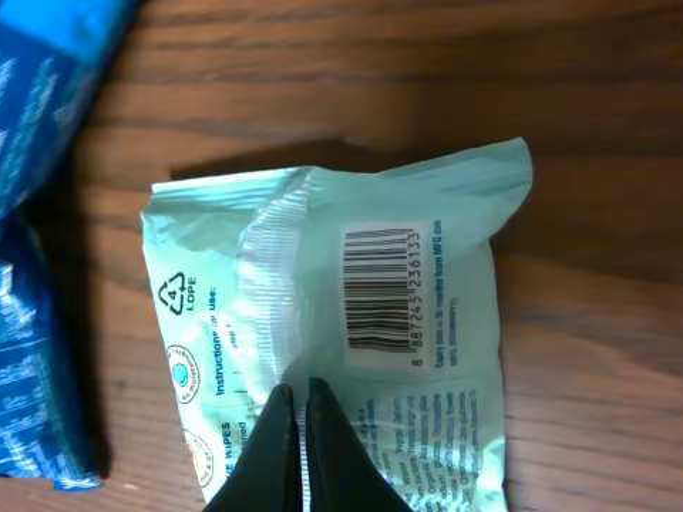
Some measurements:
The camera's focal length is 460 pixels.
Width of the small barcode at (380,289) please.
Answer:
1.6cm
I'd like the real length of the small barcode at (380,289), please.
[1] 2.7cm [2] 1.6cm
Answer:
1
